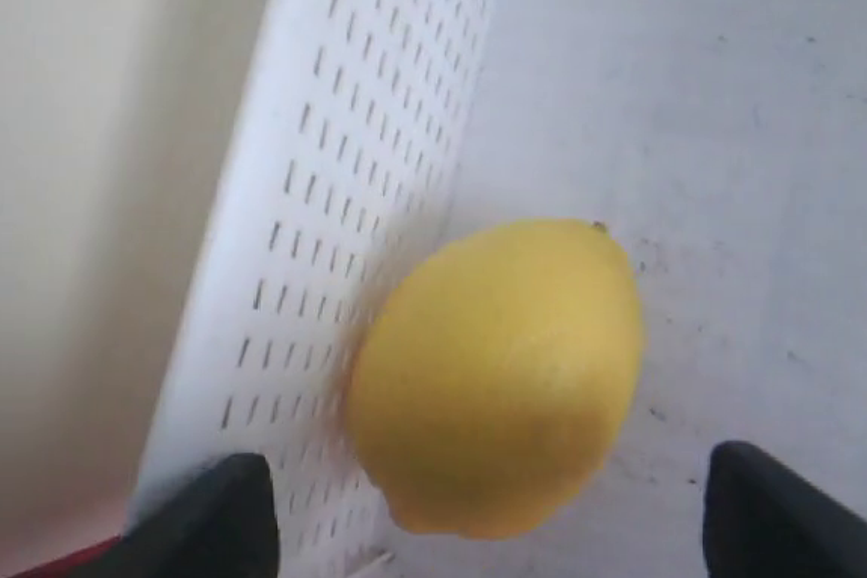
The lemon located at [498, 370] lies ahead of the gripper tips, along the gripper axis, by 2 cm.
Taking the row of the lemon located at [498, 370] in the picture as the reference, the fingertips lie below it.
